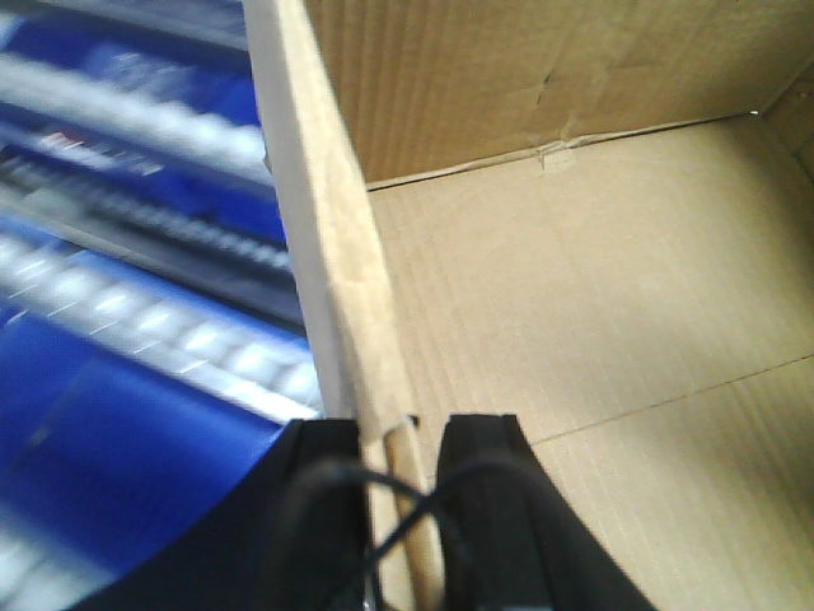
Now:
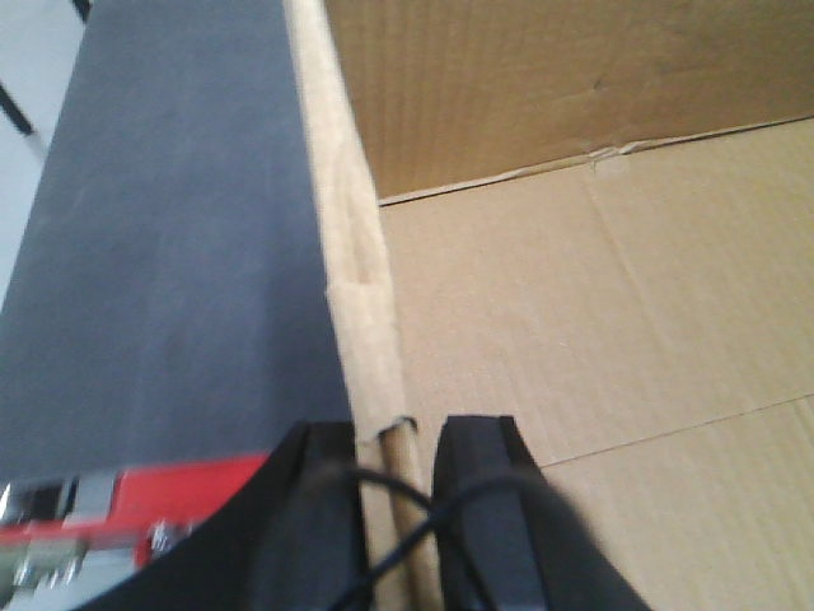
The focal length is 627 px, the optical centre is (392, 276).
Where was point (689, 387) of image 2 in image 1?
[636, 377]
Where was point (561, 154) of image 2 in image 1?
[512, 151]
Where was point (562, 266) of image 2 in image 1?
[516, 263]
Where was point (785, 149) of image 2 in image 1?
[716, 147]
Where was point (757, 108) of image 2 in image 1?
[692, 108]
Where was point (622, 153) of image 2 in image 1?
[569, 147]
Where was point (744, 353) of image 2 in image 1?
[684, 343]
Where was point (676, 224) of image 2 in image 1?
[619, 220]
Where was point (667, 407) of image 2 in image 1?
[616, 398]
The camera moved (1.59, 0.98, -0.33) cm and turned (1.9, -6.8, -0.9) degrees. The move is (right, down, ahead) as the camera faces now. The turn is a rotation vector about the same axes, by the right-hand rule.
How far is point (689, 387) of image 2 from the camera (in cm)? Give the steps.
In image 1: (636, 377)
Lens distortion: small
Without the rotation = (636, 377) rotated by (-1.9, 6.8, 0.9) degrees = (726, 409)
Disparity in x = 726 - 689 = 37 px
Pixels from centre = 726 - 392 = 334 px
Depth = (focal length * move right - pixels from centre * move ahead) / disparity = (627 * 1.59 - 334 * (-0.33)) / 37 = (996.93 - (-110.22)) / 37 = 1107.15 / 37 = 29.9 cm
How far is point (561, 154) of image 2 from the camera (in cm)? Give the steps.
In image 1: (512, 151)
Lens distortion: small
Without the rotation = (512, 151) rotated by (-1.9, 6.8, 0.9) degrees = (592, 172)
Disparity in x = 592 - 561 = 31 px
Pixels from centre = 592 - 392 = 200 px
Depth = (focal length * move right - pixels from centre * move ahead) / disparity = (627 * 1.59 - 200 * (-0.33)) / 31 = (996.93 - (-66)) / 31 = 1062.93 / 31 = 34.3 cm
